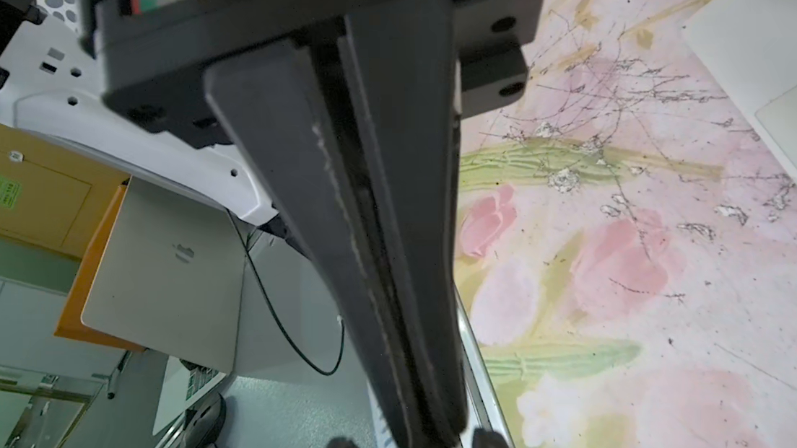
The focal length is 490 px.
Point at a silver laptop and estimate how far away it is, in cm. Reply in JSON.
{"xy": [167, 284], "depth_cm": 70.1}
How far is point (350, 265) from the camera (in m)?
0.092
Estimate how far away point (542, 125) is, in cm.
40.7
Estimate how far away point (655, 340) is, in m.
0.275
